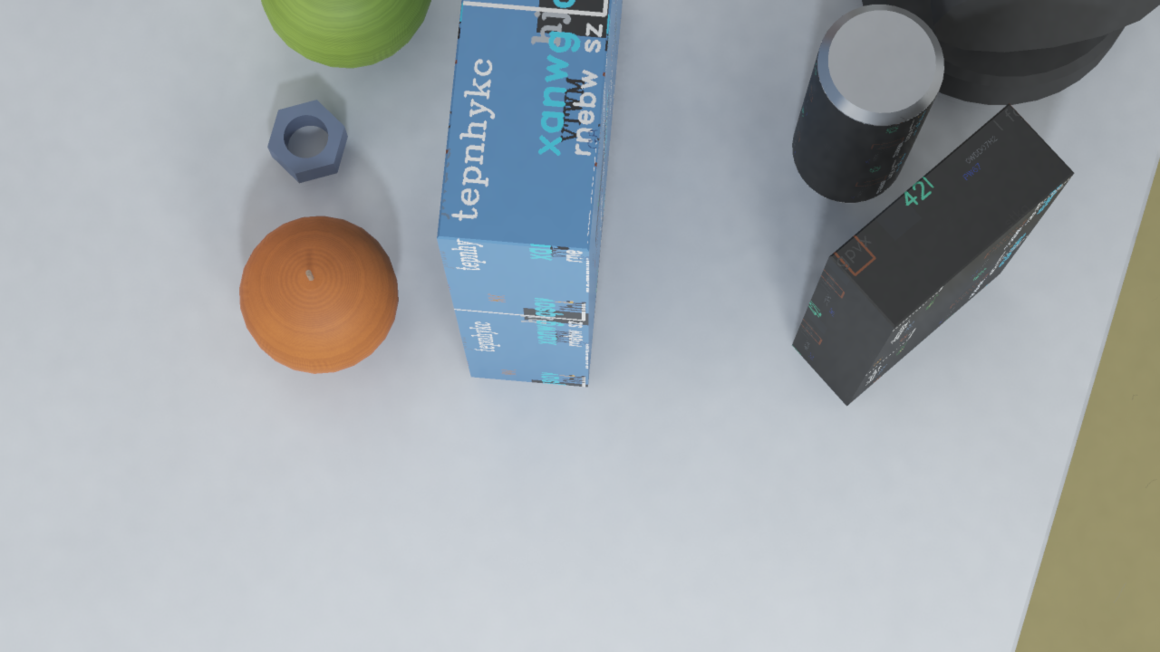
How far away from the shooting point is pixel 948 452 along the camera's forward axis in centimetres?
110.3

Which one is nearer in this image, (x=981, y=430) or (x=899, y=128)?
(x=899, y=128)

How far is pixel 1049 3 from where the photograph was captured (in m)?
1.029

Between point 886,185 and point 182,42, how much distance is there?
0.340 m

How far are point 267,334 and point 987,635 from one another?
0.350 metres

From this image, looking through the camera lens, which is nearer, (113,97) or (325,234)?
(325,234)

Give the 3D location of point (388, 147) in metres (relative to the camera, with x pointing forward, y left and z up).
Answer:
(1.134, 0.090, 0.084)

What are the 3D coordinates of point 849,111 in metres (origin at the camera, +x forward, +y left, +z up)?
(1.001, -0.112, 0.089)

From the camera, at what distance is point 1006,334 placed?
1.115 meters

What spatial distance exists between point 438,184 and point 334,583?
0.633 feet

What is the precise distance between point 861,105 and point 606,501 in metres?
0.225

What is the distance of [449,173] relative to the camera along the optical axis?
0.858 m

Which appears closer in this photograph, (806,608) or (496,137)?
(496,137)

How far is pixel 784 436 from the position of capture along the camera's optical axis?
110.5cm

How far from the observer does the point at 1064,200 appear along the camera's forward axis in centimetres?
112.8

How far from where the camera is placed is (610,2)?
2.859ft

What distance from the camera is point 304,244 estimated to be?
1.059 m
